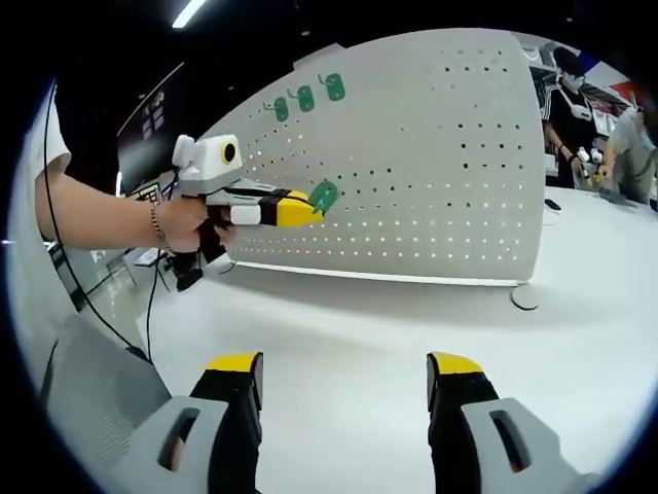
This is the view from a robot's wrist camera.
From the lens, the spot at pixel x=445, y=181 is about 25 centimetres away.
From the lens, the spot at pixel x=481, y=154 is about 21 centimetres away.
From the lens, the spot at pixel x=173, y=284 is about 57 centimetres away.
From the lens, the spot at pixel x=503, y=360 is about 17 centimetres away.
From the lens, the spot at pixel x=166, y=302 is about 46 centimetres away.
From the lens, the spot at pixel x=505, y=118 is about 17 centimetres away.
